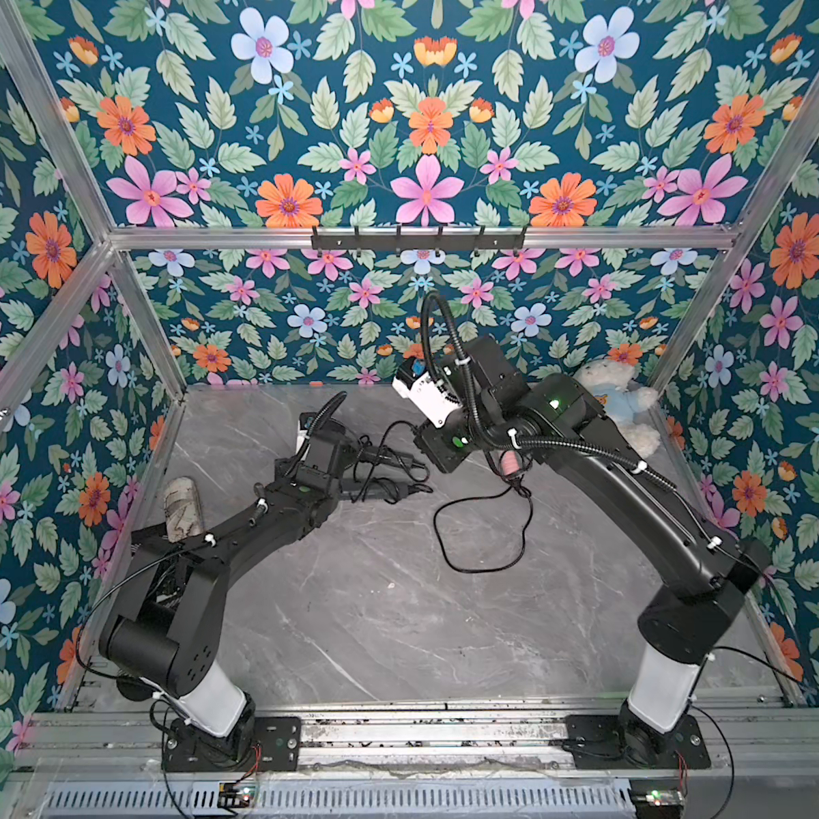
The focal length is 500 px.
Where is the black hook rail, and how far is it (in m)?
(357, 242), 0.934 m
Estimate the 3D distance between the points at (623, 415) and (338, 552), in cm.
67.1
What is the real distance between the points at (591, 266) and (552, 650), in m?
0.743
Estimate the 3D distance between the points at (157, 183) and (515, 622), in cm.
99.3
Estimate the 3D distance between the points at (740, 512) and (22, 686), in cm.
129.8
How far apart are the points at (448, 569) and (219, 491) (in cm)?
49.9
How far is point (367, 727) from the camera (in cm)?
77.4
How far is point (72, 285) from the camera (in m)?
0.846
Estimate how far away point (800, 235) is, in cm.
83.2
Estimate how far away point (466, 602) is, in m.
0.894
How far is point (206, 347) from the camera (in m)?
1.171
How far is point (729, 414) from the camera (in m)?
1.011
